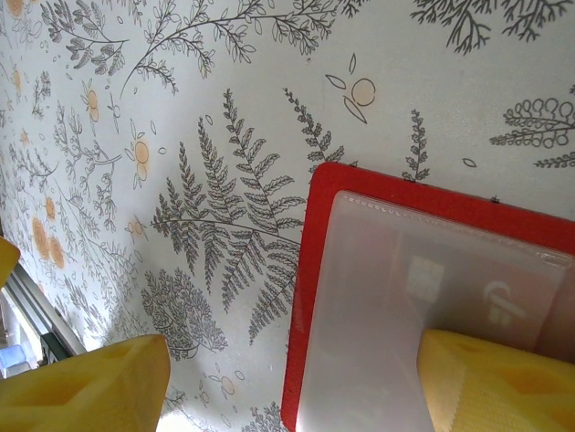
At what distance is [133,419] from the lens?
0.246 ft

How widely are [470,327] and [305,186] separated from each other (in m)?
0.062

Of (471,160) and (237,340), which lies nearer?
(471,160)

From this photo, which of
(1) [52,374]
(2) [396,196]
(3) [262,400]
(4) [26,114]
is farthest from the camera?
(4) [26,114]

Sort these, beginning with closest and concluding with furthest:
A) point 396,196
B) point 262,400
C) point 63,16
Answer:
point 396,196 < point 262,400 < point 63,16

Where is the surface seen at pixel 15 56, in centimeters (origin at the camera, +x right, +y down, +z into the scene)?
(-21.4, -12.6, 27.8)

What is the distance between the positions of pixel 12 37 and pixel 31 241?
0.608 feet

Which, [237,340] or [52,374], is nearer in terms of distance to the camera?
[52,374]

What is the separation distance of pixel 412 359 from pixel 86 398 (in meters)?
0.080

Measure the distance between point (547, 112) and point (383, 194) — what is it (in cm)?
4.0

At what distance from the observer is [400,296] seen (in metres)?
0.099

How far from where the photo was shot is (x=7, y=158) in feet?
1.151

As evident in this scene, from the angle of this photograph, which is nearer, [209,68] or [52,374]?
[52,374]

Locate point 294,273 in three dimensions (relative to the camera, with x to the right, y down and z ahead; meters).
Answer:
(0.002, 0.020, 0.127)

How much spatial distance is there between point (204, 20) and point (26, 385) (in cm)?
12.5

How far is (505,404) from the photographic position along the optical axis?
0.059 meters

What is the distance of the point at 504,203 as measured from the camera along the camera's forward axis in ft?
0.263

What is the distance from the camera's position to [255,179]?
131 millimetres

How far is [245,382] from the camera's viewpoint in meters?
0.160

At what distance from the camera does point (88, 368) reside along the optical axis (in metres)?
0.073

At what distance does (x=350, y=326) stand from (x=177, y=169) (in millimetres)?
103

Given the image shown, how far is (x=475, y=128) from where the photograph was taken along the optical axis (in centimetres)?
8.1

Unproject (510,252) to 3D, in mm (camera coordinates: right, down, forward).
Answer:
(50, 8, 79)
